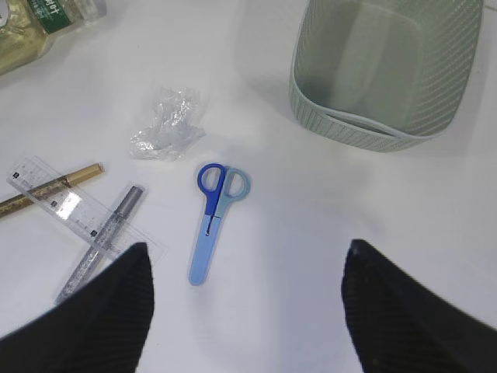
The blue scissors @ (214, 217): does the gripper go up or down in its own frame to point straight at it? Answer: It's down in the gripper's frame.
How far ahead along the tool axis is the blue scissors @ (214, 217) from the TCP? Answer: Around 23.5 centimetres to go.
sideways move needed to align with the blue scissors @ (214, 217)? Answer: 2.8 centimetres to the left.
